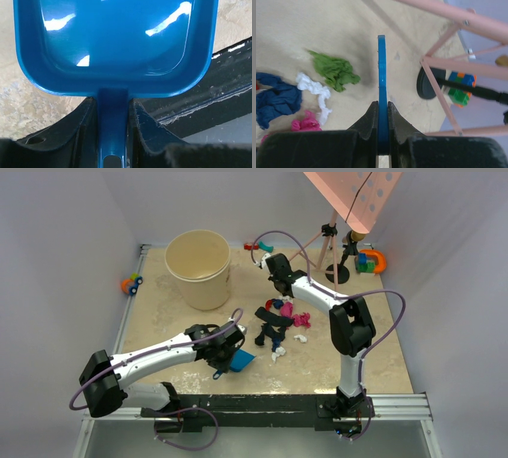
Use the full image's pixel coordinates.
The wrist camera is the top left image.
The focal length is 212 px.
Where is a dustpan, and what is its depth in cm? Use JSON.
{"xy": [115, 15], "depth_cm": 13.2}
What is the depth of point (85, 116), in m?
0.095
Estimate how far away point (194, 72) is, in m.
0.126
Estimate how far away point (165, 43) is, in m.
0.136
